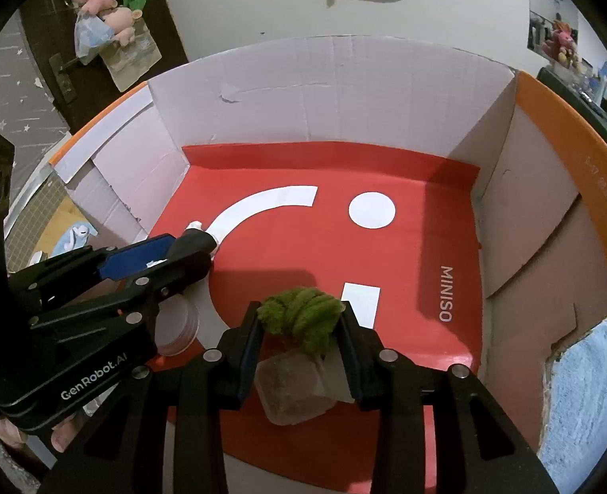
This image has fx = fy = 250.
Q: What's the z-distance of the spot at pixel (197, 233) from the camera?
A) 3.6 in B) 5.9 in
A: B
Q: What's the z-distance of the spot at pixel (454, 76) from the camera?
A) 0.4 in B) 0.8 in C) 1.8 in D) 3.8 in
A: D
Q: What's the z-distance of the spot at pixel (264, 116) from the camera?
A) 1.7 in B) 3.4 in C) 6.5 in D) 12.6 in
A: C
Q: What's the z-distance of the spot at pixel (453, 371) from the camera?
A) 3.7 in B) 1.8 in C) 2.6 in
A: C
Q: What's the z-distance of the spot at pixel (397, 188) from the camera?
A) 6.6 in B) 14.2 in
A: A
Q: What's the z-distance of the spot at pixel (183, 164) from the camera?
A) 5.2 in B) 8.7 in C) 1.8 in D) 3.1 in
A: B
